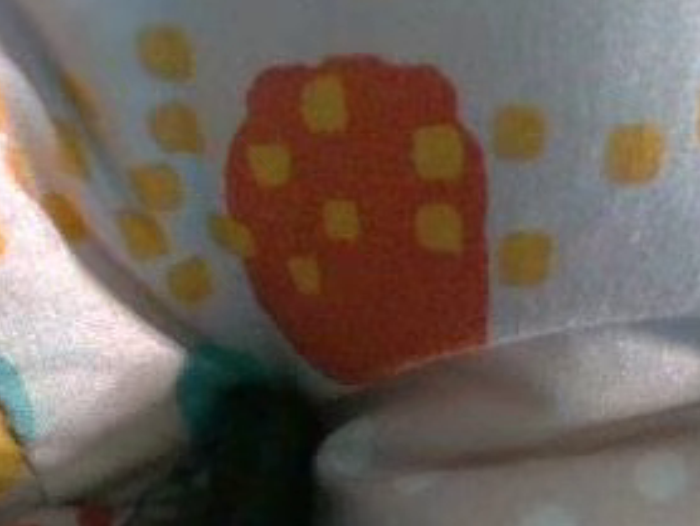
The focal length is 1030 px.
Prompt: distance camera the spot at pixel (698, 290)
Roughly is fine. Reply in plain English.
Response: The spot at pixel (698, 290) sits about 3 in away.

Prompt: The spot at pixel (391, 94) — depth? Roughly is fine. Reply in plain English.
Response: Roughly 3 in from the viewpoint.

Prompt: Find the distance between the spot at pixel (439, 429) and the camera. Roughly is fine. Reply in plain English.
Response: It's roughly 3 in from the lens.

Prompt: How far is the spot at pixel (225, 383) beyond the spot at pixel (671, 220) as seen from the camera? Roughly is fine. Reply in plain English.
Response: Something like 1 in.

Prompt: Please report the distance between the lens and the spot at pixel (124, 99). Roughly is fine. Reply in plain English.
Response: The spot at pixel (124, 99) sits about 3 in away.

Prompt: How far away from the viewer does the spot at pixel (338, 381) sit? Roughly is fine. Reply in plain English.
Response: I'd say 4 in.

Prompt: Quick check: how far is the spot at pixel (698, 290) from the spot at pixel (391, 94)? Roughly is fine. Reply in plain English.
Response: 1 in or so.

